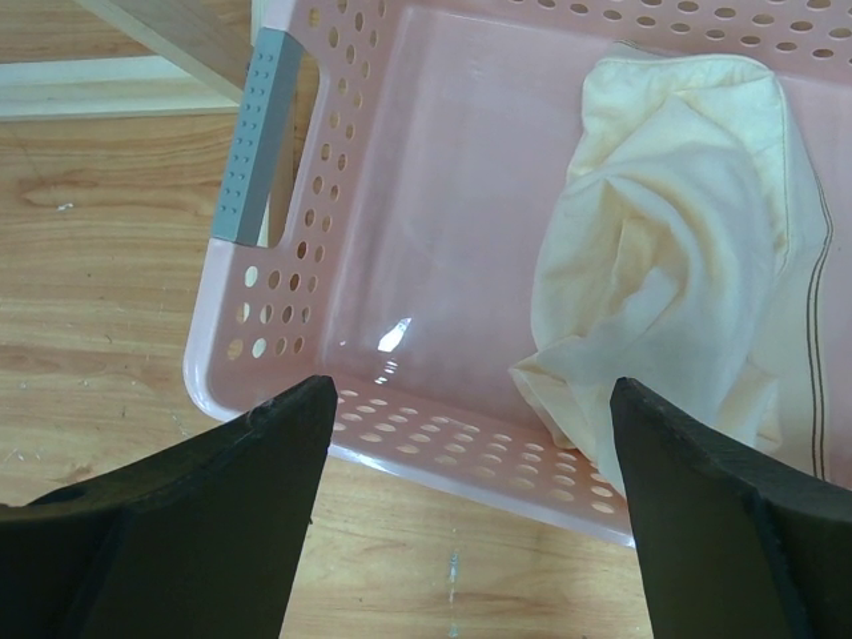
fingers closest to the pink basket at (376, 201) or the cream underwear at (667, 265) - The cream underwear
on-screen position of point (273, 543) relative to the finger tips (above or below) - Below
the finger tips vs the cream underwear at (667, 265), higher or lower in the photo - Lower
